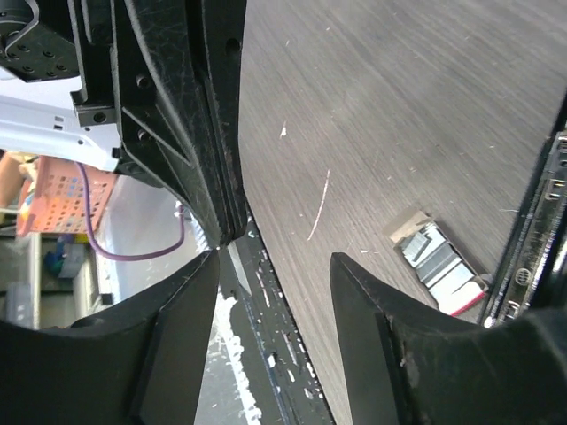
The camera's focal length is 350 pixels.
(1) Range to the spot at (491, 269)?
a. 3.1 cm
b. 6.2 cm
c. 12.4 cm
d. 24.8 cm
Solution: d
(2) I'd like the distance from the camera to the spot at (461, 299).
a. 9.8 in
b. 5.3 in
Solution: a
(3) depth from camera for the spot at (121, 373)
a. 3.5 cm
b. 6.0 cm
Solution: b
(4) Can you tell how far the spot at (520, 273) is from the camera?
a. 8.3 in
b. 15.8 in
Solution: a
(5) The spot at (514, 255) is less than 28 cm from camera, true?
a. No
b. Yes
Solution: b
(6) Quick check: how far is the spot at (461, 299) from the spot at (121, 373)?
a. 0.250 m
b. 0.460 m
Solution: a
